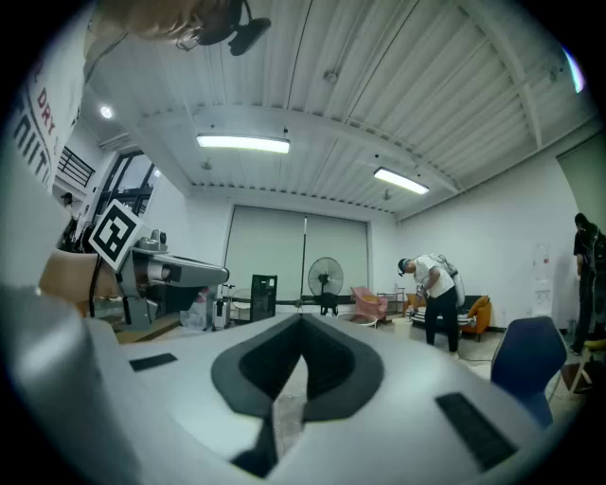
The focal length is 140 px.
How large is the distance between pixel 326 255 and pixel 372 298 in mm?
1495

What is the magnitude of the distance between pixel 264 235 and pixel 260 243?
22.0cm

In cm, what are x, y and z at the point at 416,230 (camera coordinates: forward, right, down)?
(327.9, 299.7, -34.8)

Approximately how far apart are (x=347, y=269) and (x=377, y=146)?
2796 mm

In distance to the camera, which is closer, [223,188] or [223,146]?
[223,146]

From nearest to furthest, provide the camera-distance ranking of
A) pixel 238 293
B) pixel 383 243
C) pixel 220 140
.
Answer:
pixel 220 140 → pixel 238 293 → pixel 383 243

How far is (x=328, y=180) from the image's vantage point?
2708 millimetres

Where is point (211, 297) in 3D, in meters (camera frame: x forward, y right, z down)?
(2.054, -1.573, 0.914)

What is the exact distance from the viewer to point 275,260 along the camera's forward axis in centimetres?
321.6

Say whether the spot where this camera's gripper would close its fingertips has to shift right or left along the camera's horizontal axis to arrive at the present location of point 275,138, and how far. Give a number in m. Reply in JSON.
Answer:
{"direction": "left", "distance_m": 0.355}

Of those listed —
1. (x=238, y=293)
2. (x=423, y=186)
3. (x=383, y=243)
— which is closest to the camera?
(x=423, y=186)

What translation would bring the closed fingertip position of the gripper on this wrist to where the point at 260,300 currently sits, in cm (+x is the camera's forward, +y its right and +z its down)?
(193.3, -67.4, 82.4)

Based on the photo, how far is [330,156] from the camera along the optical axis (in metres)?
2.08

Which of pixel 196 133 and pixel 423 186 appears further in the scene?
pixel 423 186

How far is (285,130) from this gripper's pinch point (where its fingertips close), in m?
2.20

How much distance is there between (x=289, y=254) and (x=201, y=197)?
2536 mm

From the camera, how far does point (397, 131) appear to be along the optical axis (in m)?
1.43

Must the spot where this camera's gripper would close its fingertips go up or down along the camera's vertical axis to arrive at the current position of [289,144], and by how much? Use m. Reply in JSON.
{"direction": "up", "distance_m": 1.250}

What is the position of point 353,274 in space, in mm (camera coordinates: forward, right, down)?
(3559, 1259, 802)

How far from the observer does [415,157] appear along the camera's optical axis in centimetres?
171.0

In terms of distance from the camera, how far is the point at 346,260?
358.3 centimetres

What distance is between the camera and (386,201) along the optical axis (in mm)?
3279

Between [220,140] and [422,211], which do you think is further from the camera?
[422,211]

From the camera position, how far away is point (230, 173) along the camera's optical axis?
2.52 m

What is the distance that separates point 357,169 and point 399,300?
11.323 ft

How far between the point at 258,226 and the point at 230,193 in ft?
3.40

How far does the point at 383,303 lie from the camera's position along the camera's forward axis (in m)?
2.78
